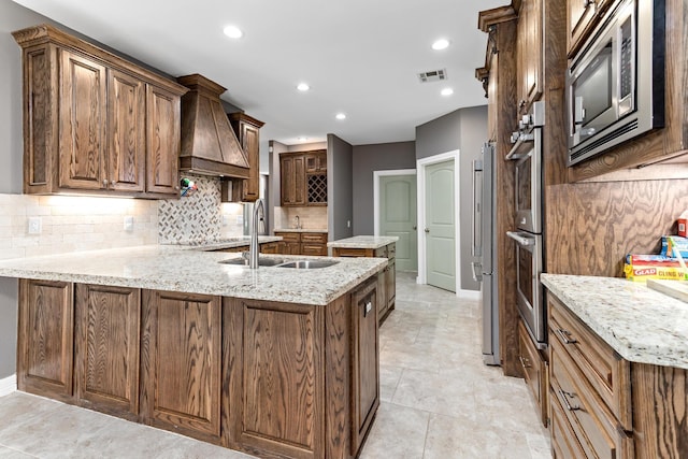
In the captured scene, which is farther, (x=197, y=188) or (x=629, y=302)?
(x=197, y=188)

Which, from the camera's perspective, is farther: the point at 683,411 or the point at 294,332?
the point at 294,332

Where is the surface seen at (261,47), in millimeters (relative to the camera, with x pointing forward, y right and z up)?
(2949, -734, 1621)

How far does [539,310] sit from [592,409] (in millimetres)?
703

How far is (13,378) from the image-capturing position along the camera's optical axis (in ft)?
7.39

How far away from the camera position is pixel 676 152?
85cm

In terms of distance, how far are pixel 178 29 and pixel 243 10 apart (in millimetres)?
633

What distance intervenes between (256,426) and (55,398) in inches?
59.9

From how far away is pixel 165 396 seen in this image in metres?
1.74

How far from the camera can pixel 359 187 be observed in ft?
22.9

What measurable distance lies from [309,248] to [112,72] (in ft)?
13.6

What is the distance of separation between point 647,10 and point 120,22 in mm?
3178

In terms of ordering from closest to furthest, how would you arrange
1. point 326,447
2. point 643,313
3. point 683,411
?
point 683,411
point 643,313
point 326,447

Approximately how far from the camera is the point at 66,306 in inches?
78.0

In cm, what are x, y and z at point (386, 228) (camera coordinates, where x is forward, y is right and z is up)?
(695, 89, 2)

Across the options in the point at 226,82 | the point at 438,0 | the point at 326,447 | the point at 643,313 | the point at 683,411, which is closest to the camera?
the point at 683,411

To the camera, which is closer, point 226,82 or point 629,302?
point 629,302

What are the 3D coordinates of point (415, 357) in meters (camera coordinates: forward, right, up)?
(2.77, 0.60, -1.07)

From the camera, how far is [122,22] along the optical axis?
254cm

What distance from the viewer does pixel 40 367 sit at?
212 cm

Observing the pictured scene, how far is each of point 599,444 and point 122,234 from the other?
11.6 feet

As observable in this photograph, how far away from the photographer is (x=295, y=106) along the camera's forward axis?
179 inches

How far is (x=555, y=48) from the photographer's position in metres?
1.57
